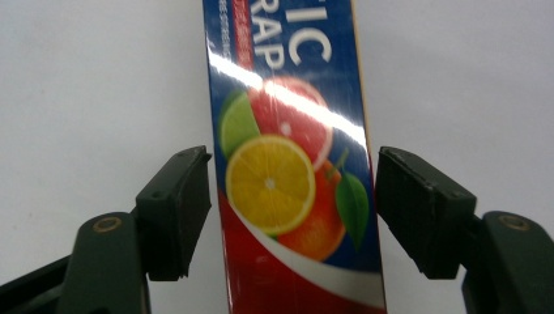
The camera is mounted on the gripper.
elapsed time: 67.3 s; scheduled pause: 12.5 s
What's the distance to pixel 275,67 from the camera position? Tell me briefly.
=> 82 millimetres from the camera.
What's the camera depth reading for the box located at 294,182? Tell me briefly.
=> About 95 millimetres from the camera.
which one closer to camera, pixel 461,69 or pixel 191,245? Tell me briefly.
=> Pixel 191,245 is closer.
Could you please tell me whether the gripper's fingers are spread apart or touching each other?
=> Spread apart
How do pixel 367,77 and pixel 197,223 compare, which is closer to the camera? Tell me briefly.
=> Looks like pixel 197,223.
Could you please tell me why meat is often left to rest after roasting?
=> Resting lets the juices settle back through the meat, so that less is lost when it is carved.
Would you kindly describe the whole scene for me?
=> A blue and red box with pictures of citrus fruit on it lies on a plain, pale surface. Two black gripper fingers are positioned on either side of it. A bright streak of light reflects off the glossy packaging.
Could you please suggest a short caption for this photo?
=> Plastic wrap box between gripper fingers
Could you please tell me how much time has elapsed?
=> The elapsed time is 67.3 seconds.
